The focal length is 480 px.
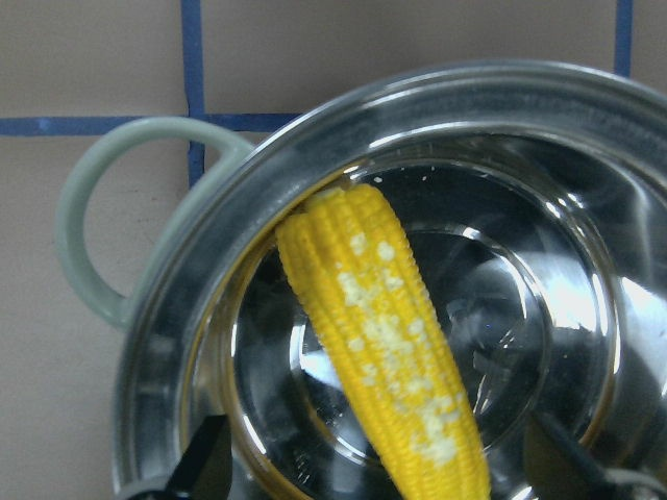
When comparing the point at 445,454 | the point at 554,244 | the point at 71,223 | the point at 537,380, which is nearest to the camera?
the point at 71,223

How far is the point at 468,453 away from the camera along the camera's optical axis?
0.205 meters

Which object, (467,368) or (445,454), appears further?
(467,368)

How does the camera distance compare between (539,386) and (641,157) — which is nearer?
(641,157)

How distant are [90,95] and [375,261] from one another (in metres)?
0.180

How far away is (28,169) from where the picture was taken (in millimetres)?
253

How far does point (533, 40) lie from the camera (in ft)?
0.880

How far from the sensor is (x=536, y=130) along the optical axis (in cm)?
15.0

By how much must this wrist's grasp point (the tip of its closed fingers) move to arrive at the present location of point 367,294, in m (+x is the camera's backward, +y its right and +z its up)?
(-0.024, -0.001, 0.041)

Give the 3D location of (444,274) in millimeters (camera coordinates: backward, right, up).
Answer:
(-246, 55, -11)

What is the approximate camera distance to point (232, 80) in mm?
257

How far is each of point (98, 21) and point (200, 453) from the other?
8.98 inches

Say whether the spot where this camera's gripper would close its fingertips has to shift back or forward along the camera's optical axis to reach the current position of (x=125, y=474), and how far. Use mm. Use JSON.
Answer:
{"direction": "back", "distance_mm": 18}

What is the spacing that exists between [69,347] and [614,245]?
0.283m

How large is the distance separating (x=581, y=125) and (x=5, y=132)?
268 mm

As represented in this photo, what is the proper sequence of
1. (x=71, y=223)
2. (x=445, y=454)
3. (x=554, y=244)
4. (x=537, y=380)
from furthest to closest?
(x=537, y=380) > (x=554, y=244) > (x=445, y=454) > (x=71, y=223)

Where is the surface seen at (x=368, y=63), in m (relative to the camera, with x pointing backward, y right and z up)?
(-0.262, 0.017, 0.103)

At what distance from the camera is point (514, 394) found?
10.11 inches

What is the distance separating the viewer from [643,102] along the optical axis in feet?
0.479

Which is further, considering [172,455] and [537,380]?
[537,380]

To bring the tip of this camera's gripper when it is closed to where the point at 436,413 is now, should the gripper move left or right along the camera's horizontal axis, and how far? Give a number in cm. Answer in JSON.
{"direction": "right", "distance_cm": 2.8}

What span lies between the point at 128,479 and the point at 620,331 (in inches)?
8.74

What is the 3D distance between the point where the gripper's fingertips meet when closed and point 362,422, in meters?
0.045

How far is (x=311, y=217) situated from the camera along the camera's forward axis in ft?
0.583

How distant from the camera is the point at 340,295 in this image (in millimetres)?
183

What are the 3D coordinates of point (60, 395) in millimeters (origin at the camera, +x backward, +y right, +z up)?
(-271, -154, -81)

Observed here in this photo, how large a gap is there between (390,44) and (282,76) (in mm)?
61
